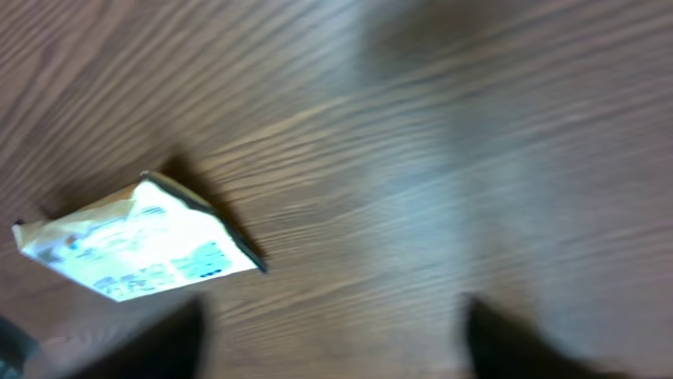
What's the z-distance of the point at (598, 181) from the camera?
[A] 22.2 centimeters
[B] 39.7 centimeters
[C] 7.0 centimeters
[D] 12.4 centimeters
[A]
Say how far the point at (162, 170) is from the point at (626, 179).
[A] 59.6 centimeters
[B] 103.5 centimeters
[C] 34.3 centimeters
[C]
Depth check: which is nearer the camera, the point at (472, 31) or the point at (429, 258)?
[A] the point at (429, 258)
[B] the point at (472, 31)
[B]
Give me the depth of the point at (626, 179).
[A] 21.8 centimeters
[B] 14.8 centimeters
[A]
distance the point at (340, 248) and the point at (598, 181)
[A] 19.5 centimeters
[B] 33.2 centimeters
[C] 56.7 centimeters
[A]
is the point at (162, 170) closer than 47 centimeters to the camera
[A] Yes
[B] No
[A]
